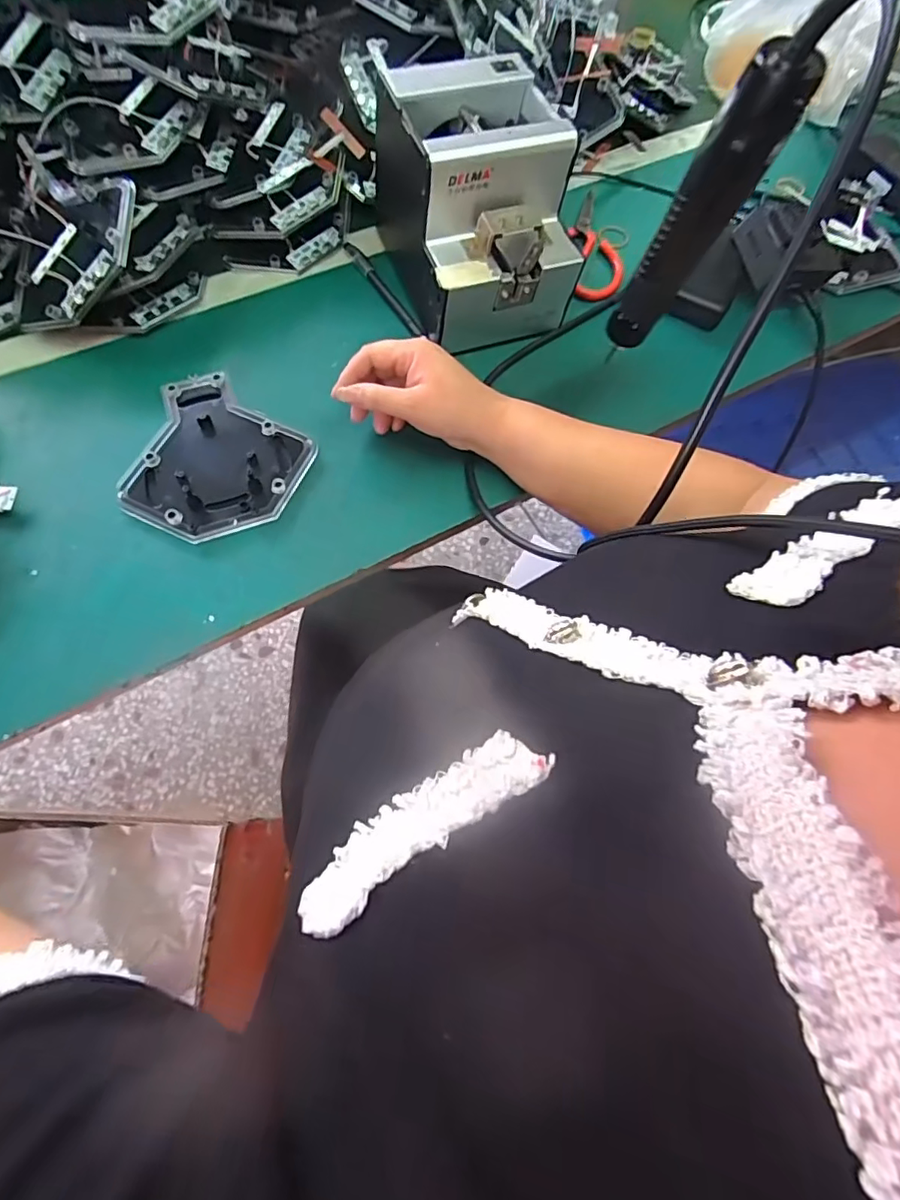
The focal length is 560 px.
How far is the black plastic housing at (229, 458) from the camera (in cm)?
44.9
